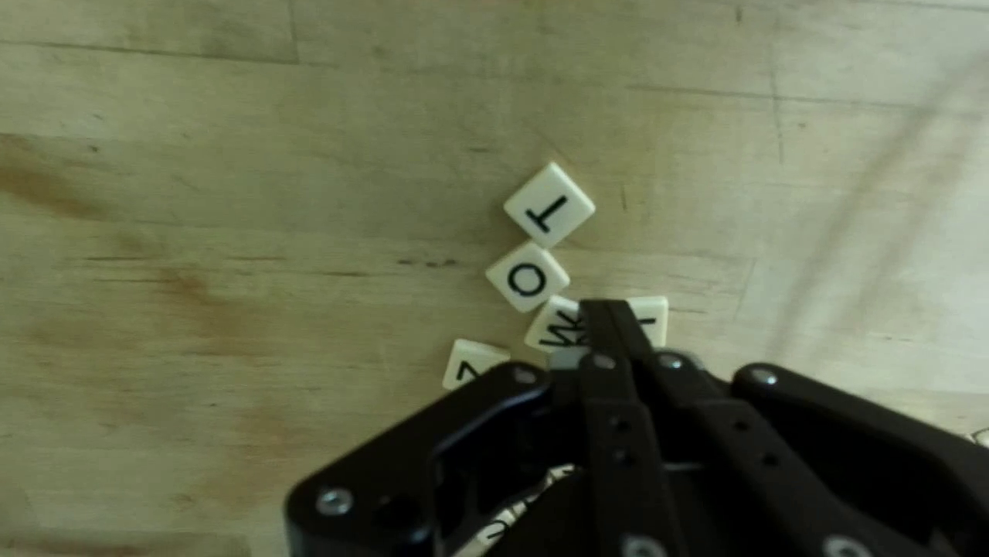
1. gripper aperture needed for the tile at pixel (x=551, y=206)? Roughly is fine.
19 mm
